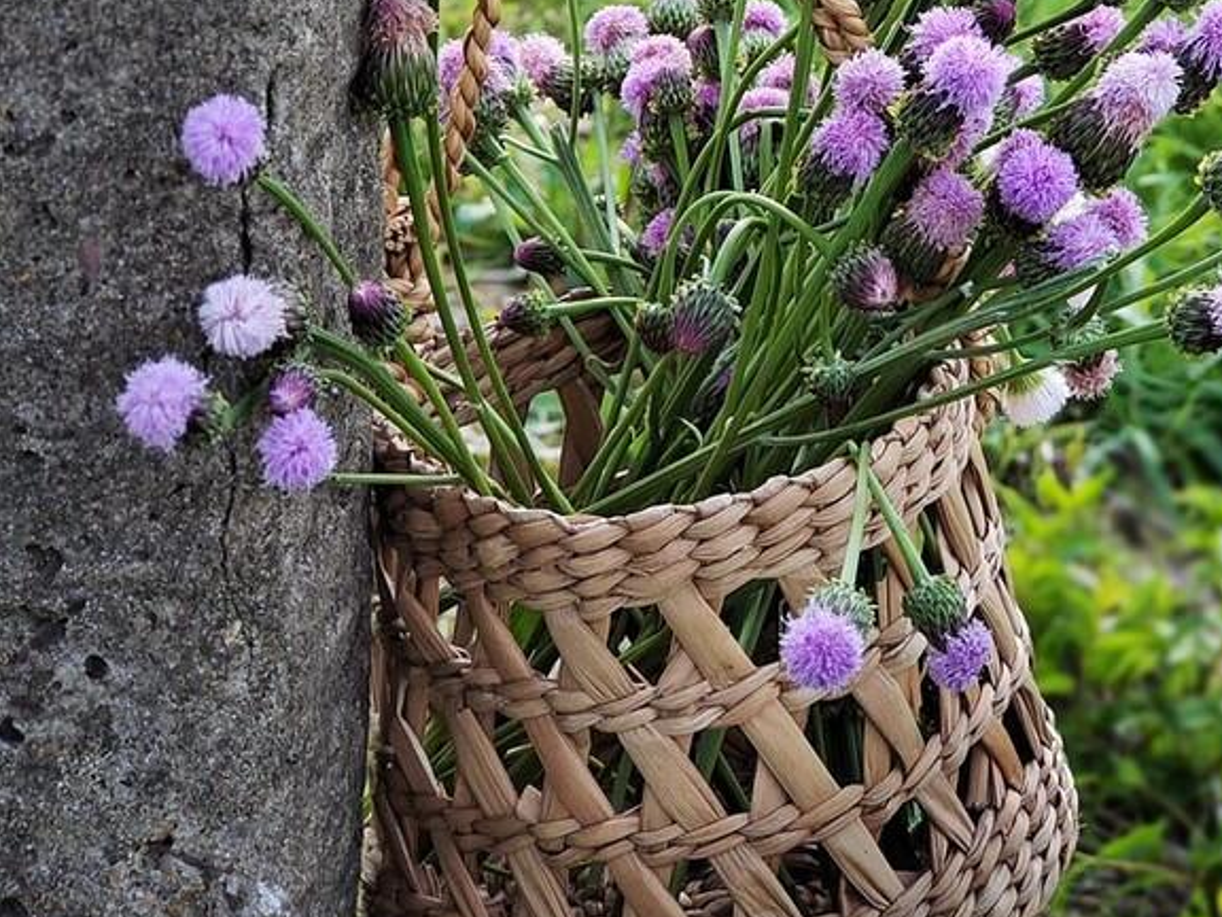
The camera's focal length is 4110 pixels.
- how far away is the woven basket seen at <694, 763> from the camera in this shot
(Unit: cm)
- ~113.2 centimetres
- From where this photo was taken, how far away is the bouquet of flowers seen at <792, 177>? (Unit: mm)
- ~1140 millimetres
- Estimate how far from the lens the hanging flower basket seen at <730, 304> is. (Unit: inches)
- ~43.8 inches
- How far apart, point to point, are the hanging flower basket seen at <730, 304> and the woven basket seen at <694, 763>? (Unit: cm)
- ~12.9 centimetres
